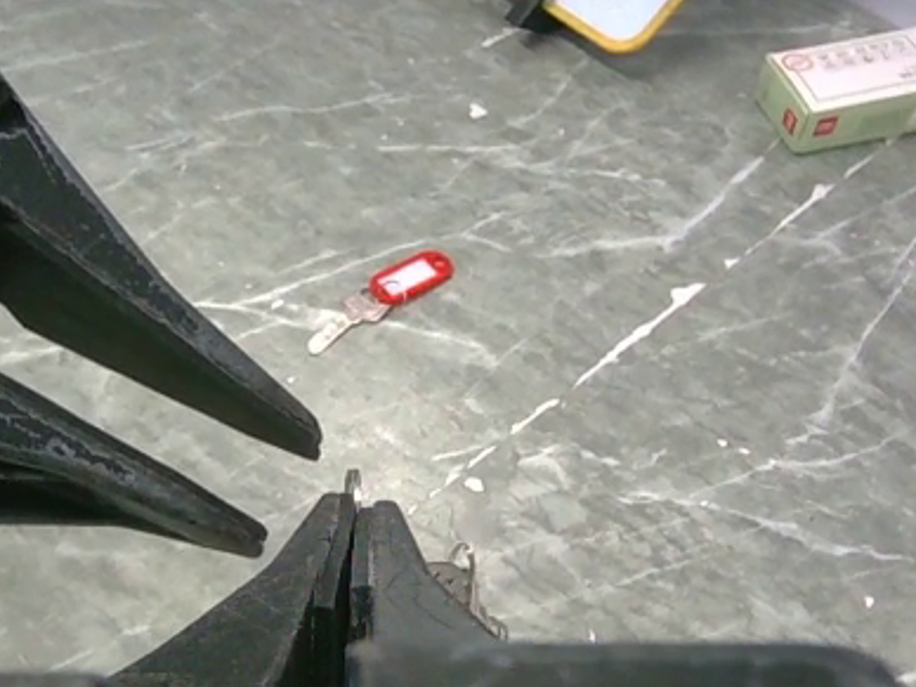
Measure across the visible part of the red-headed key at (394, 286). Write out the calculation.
Real size ≈ 8.1 cm
Endpoints: (319, 331), (445, 257)
Apparent size = √((445 - 319)² + (331 - 257)²) = 146 px
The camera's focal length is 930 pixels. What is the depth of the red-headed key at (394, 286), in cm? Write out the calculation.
Distance from the camera = focal length × real size / apparent size = 930 × 8.1 / 146 = 51.6 cm
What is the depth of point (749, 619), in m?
0.394
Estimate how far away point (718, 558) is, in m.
0.409
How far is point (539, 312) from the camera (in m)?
0.485
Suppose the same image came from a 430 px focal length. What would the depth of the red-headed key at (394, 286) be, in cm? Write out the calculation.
Distance from the camera = focal length × real size / apparent size = 430 × 8.1 / 146 = 23.9 cm
